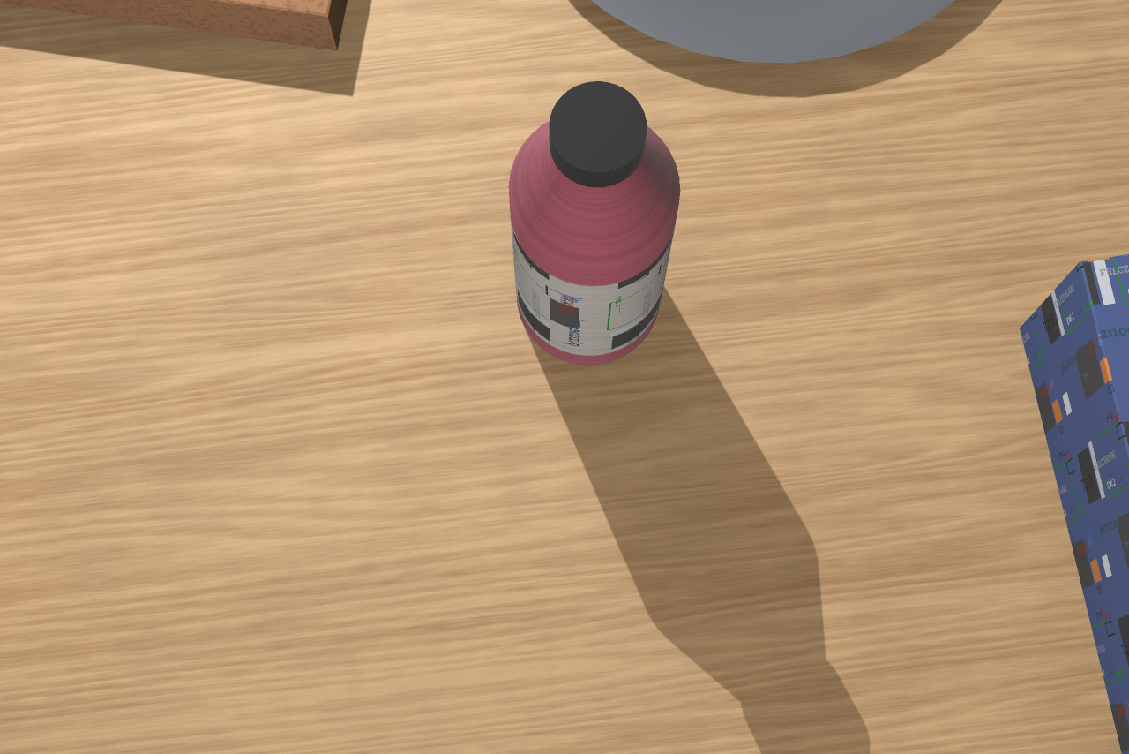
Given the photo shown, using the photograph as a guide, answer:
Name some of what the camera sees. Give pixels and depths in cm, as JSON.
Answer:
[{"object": "bottle", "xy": [592, 225], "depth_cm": 57.0}]

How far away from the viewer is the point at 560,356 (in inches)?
27.53

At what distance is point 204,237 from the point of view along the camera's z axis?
0.717 meters

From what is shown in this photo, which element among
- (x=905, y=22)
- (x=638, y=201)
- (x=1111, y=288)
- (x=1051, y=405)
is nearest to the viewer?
(x=638, y=201)

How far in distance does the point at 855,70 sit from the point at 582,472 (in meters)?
0.205

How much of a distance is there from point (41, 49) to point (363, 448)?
21.9cm

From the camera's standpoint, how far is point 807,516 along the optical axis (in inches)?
27.12

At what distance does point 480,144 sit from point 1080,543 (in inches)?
11.25

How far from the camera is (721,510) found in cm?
68.9

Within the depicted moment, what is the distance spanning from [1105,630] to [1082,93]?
0.225m

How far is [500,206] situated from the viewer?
0.721m

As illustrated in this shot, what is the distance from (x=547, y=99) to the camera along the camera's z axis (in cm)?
73.3

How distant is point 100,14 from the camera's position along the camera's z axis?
2.419 ft

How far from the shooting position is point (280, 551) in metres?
0.685

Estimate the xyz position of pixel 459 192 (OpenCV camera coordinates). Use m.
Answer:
(-0.043, -0.075, 0.722)

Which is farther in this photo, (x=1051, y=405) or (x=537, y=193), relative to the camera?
(x=1051, y=405)

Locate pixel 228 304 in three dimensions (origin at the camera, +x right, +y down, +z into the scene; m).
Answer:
(-0.135, -0.029, 0.710)

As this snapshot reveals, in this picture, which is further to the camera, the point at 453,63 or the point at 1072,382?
the point at 453,63
